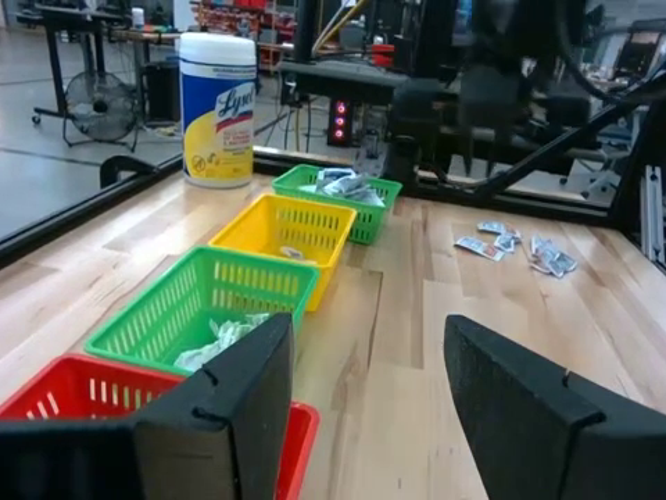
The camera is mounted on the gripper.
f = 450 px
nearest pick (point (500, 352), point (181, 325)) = point (500, 352)
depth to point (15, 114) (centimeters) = 350.2
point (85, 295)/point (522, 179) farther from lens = point (522, 179)
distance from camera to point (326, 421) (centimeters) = 32.8
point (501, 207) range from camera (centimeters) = 75.7
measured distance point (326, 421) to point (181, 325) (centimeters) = 14.5
